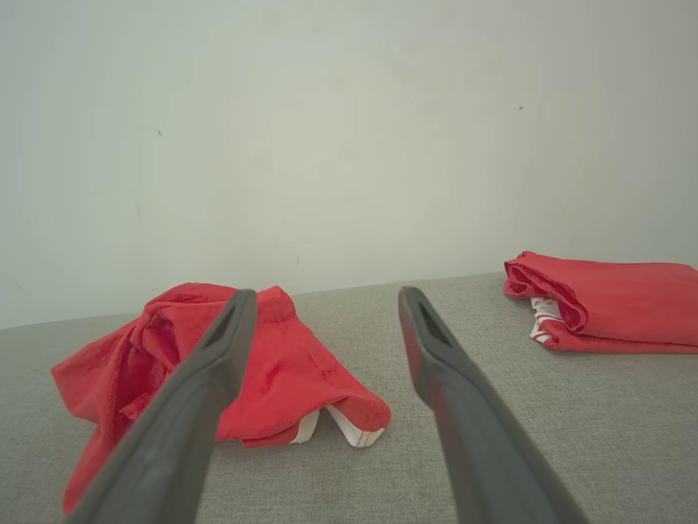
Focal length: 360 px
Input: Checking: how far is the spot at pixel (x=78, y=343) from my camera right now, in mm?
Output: Depth: 427 mm.
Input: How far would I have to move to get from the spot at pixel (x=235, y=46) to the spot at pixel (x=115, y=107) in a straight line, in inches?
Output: That's roughly 8.8 in.
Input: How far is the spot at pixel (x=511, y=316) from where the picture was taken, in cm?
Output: Approximately 35.9 cm.
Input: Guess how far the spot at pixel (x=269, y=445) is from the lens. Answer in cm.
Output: That's 22.0 cm.
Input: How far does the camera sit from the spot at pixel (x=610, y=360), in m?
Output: Close to 0.281 m.
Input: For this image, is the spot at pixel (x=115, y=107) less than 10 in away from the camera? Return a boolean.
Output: false
